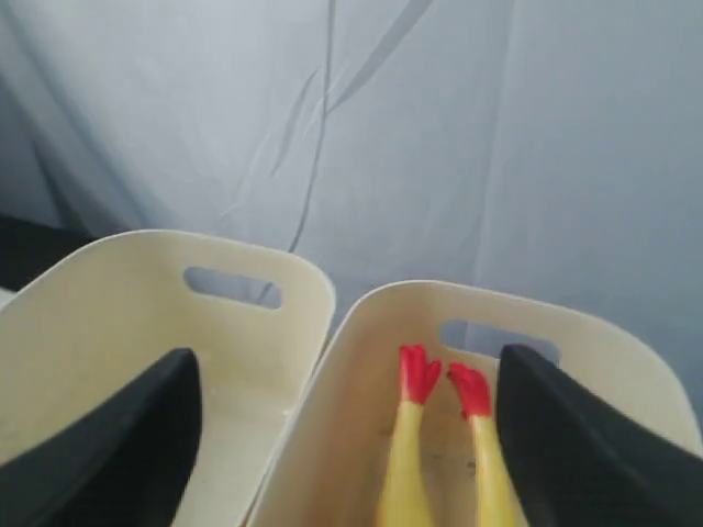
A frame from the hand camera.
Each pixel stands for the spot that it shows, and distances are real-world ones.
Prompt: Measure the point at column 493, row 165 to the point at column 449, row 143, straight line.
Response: Looks like 0.039 metres.

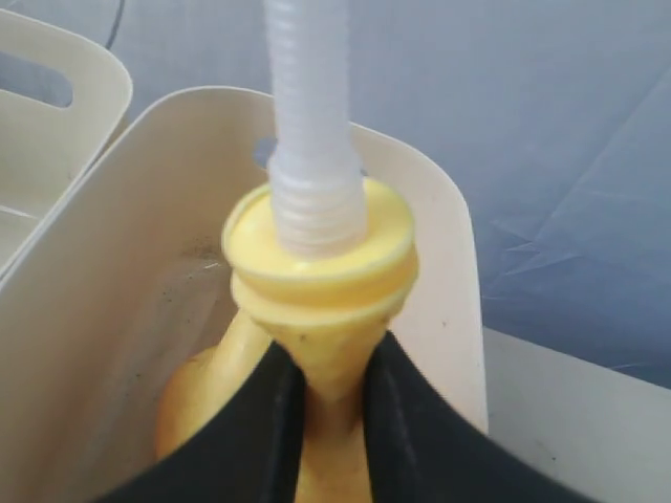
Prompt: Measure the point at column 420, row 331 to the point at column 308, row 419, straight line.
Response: Looks like 0.145 metres.

